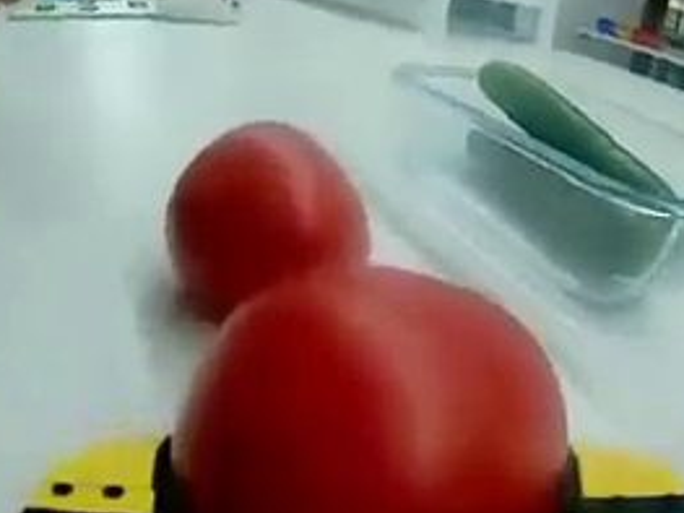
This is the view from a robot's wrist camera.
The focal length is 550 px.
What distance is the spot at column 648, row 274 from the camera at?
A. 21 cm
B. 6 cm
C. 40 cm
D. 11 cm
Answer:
A
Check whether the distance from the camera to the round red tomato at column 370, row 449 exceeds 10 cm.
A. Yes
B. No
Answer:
B
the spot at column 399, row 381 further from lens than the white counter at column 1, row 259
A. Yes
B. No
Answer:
B
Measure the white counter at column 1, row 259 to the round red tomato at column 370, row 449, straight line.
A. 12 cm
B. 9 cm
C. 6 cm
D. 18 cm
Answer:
D
